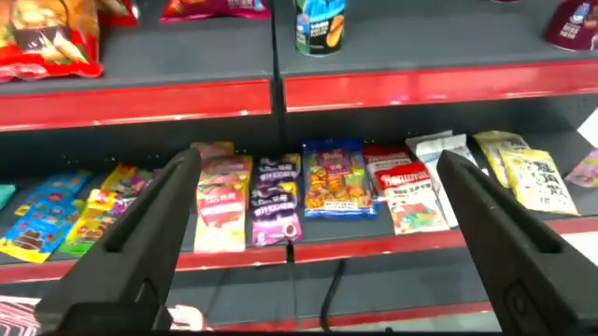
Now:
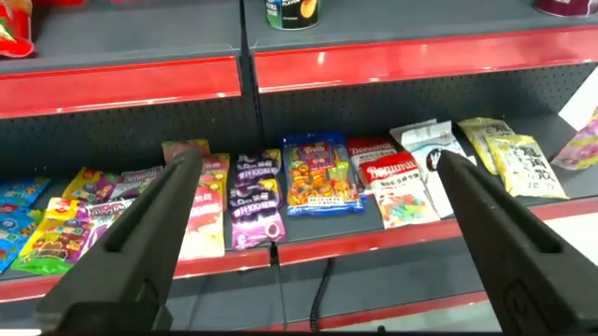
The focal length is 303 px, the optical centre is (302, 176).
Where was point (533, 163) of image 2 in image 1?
[547, 179]
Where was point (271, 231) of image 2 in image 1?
[288, 231]
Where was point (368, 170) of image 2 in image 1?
[382, 178]
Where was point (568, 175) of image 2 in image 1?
[582, 192]
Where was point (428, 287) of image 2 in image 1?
[437, 293]
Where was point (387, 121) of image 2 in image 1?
[403, 131]
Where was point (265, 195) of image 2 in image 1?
[284, 197]
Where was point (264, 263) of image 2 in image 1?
[281, 260]
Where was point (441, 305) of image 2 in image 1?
[449, 312]
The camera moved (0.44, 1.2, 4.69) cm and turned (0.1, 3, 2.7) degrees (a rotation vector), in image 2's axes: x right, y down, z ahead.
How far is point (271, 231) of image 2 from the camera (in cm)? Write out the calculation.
Match in image 1: (288, 231)
Lens distortion: small
With the camera's turn undone = (288, 231) rotated by (-0.1, -3, -2.7) degrees = (275, 233)
Parallax in x = 275 − 271 = 4 px, too small to triangulate
Estimated depth ≈ 62.0 cm
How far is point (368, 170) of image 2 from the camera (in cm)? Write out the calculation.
Match in image 1: (382, 178)
Lens distortion: small
With the camera's turn undone = (382, 178) rotated by (-0.1, -3, -2.7) degrees = (365, 175)
Parallax in y = 175 − 170 = 5 px, too small to triangulate
Estimated depth ≈ 69.9 cm
